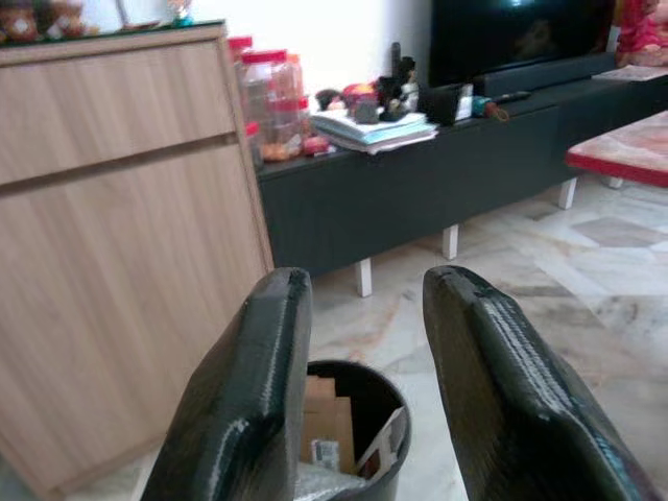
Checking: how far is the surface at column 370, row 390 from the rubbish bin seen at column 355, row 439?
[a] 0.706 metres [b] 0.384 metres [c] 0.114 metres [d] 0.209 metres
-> [c] 0.114 metres
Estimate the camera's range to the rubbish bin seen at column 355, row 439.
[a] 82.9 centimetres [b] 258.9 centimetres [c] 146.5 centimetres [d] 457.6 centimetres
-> [a] 82.9 centimetres
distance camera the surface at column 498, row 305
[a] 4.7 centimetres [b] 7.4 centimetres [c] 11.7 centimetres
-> [b] 7.4 centimetres
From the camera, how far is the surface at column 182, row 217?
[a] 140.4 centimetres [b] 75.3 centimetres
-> [b] 75.3 centimetres
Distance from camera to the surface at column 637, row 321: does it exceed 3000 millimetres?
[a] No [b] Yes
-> [a] No
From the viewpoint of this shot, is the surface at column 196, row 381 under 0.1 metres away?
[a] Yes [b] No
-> [a] Yes
